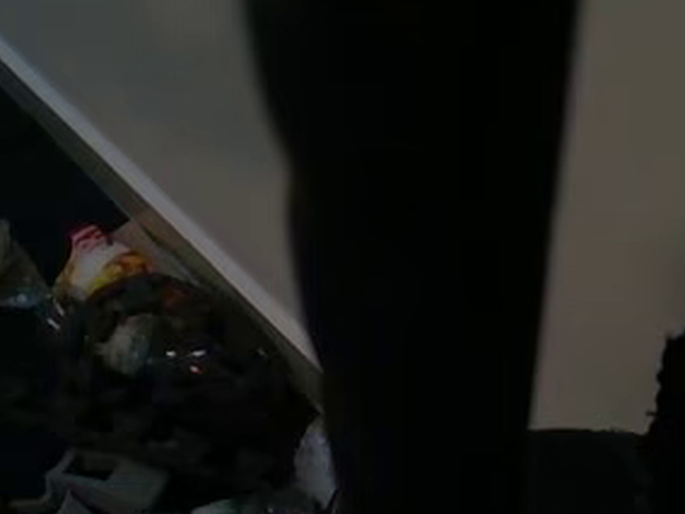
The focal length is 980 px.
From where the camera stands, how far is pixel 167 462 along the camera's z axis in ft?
1.441

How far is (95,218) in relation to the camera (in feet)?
1.777

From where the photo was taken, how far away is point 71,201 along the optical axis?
55.1 cm

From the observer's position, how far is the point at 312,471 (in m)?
0.429

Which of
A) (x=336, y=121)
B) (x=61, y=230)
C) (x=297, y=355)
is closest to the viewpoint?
(x=336, y=121)

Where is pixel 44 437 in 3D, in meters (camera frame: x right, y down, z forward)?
(-0.135, 0.083, 0.459)

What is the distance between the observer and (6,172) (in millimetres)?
571

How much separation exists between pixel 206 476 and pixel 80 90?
20.0 centimetres

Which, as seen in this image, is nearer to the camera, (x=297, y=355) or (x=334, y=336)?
(x=334, y=336)

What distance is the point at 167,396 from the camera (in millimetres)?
451

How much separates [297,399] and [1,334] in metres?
0.158

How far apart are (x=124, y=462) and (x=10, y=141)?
0.232 metres

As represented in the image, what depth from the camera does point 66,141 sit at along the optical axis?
0.559 m

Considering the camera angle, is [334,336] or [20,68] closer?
[334,336]

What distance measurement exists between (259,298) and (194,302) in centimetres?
3.6

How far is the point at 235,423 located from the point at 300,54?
1.273ft

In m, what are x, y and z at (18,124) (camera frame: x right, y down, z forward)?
(-0.187, -0.076, 0.592)

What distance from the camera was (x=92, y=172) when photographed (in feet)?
1.793

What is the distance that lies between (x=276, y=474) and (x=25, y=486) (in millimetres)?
113

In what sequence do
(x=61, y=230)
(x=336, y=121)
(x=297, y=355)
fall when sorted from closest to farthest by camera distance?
(x=336, y=121) < (x=297, y=355) < (x=61, y=230)

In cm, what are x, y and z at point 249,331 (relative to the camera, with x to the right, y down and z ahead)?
(-4.3, 3.5, 46.3)

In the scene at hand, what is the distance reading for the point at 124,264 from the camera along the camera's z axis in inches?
19.31

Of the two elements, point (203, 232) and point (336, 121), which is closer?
point (336, 121)
